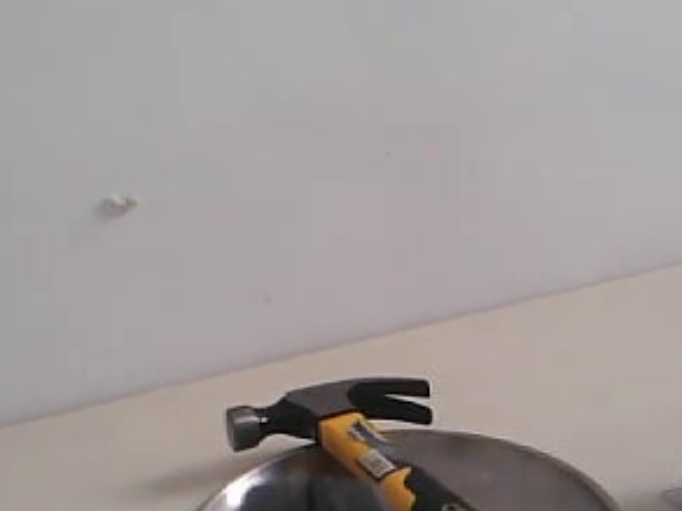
Prompt: The spot at pixel (367, 183): more than 150 centimeters from the lens or not?
1. No
2. Yes
Response: 1.

Prompt: distance camera the spot at pixel (423, 229)
1. 150.6 centimeters
2. 39.0 centimeters
3. 76.7 centimeters
Response: 3.

Prompt: Camera distance of the spot at pixel (601, 129)?
1. 130.1 centimeters
2. 213.1 centimeters
3. 79.5 centimeters
4. 348.9 centimeters
Response: 3.

Prompt: Does the spot at pixel (216, 59) lie beyond 40 centimeters of the camera?
1. Yes
2. No
Response: 1.

Prompt: what's the real distance the spot at pixel (367, 183) to the spot at pixel (601, 129)
1. 11.0 centimeters
2. 17.4 centimeters
3. 27.5 centimeters
Response: 2.

Prompt: I'd like the distance from the camera to the spot at pixel (456, 299).
1. 113.1 centimeters
2. 55.5 centimeters
3. 79.2 centimeters
4. 38.8 centimeters
Response: 3.

Prompt: The spot at pixel (456, 299) and the spot at pixel (423, 229): distance?
1. 8.5 centimeters
2. 12.3 centimeters
3. 5.9 centimeters
4. 17.7 centimeters
Response: 3.

